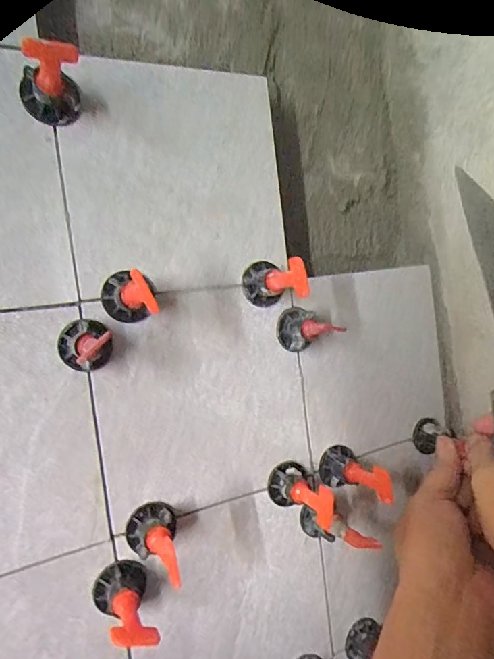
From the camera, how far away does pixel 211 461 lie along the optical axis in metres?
0.31

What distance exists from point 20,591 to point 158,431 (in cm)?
11.6

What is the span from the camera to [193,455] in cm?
30.1

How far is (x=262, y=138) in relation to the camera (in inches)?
12.85

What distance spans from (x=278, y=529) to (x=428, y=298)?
235 millimetres

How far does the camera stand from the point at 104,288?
27.8cm

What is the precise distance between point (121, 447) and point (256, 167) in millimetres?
214

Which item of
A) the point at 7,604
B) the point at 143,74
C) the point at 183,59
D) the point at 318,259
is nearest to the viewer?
the point at 7,604

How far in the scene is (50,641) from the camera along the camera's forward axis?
0.861 ft

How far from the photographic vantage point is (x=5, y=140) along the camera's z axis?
10.04 inches

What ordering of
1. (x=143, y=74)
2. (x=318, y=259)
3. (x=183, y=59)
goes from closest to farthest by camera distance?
(x=143, y=74)
(x=183, y=59)
(x=318, y=259)

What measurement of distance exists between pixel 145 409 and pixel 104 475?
0.153 ft

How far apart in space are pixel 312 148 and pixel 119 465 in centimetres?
29.5

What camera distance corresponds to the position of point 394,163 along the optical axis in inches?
16.56

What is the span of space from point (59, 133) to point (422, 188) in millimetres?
304

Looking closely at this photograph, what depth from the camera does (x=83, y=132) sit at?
27.6 cm

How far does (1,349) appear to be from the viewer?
0.25 meters

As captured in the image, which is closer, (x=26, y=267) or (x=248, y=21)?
(x=26, y=267)

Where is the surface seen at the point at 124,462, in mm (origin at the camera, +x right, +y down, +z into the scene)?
(-77, 84, 282)

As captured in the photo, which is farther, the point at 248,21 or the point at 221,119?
the point at 248,21

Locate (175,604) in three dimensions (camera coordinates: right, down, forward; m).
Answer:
(-0.048, 0.183, 0.296)

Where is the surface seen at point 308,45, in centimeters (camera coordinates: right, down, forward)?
(5.2, -24.3, 38.2)
